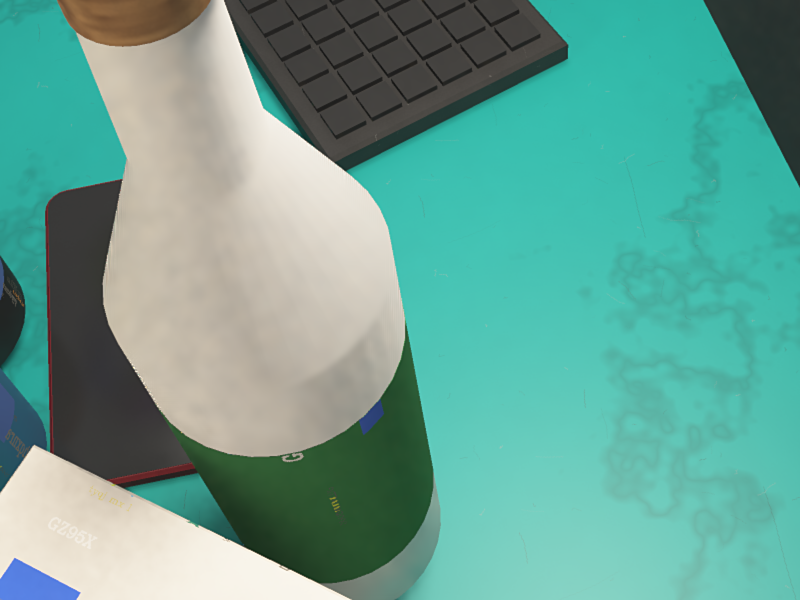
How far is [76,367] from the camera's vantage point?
505 mm

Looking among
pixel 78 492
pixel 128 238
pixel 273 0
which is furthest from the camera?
pixel 273 0

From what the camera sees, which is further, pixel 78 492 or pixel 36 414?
pixel 36 414

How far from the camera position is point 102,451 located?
48.4 centimetres

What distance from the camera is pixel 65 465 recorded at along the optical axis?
0.33m

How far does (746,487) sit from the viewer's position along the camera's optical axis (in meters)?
0.46

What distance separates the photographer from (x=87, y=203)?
1.805ft

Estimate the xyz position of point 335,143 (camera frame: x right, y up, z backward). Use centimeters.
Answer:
(-3.0, 7.2, -54.7)

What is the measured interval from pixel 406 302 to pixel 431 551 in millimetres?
115

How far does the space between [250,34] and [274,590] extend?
1.157ft

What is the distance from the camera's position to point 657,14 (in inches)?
23.11

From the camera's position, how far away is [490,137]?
1.829 feet

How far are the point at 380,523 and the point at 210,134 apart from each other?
0.18 metres

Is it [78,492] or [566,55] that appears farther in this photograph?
[566,55]

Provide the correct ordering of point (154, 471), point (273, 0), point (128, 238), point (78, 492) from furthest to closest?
point (273, 0) → point (154, 471) → point (78, 492) → point (128, 238)

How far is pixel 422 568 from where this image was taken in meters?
0.45

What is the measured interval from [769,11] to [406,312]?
20.3cm

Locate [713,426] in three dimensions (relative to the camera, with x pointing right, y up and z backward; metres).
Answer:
(0.124, -0.050, -0.472)

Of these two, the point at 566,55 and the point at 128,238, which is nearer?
the point at 128,238

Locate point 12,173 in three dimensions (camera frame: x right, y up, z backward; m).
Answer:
(-0.187, 0.061, -0.575)

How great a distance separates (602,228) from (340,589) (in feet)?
0.67

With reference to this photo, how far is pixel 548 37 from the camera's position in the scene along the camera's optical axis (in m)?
0.57

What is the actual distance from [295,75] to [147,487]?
0.21 m
